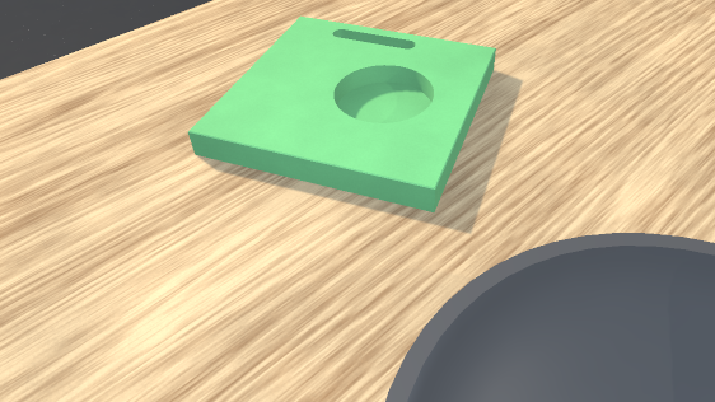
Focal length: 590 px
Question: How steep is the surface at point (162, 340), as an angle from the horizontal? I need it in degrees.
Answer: 0°.

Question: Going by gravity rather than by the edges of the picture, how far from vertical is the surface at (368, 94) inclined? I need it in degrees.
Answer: 90°.

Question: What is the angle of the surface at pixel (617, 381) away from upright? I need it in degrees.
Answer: 64°.

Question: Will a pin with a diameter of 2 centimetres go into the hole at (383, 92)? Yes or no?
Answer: Yes.

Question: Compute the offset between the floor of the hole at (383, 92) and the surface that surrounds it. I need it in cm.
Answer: 1 centimetre.

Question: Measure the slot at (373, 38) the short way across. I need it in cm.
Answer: 1 centimetre.

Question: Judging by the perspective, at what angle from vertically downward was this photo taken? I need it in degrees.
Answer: 45°.

